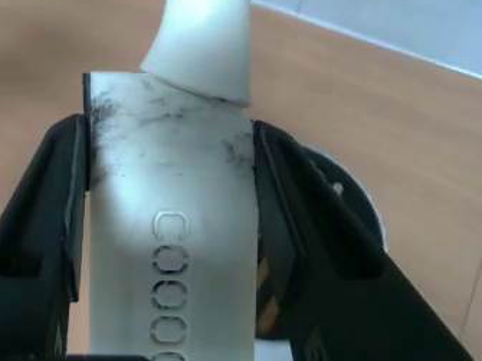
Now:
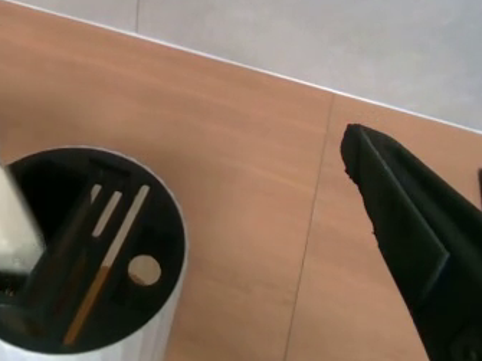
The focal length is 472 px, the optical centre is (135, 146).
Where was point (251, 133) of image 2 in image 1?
[423, 132]
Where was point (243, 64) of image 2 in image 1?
[418, 54]
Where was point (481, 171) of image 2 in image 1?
out of view
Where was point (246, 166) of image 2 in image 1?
[416, 167]
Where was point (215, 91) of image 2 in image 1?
[383, 82]
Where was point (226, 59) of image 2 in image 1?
[398, 48]
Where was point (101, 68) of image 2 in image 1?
[259, 49]
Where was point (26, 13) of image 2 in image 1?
out of view
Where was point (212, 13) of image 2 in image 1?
out of view
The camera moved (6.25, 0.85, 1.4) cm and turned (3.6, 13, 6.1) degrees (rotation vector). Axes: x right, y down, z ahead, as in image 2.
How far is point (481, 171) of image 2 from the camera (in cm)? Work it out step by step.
Match in image 1: out of view, so can't triangulate
Depth ≈ 61.6 cm
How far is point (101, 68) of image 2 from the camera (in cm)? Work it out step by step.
Match in image 1: (259, 49)
Lens distortion: small
Without the rotation = (259, 49) rotated by (-3.6, -13, -6.1) degrees = (140, 76)
Disparity in x = 140 - 101 = 39 px
Pixels from centre = 140 - 135 = 5 px
Depth = (focal length · move right - pixels from centre · move ahead) / disparity = (472 · 6.25 - 5 · 1.4) / 39 = (2950 - 7) / 39 = 2943 / 39 = 75.5 cm
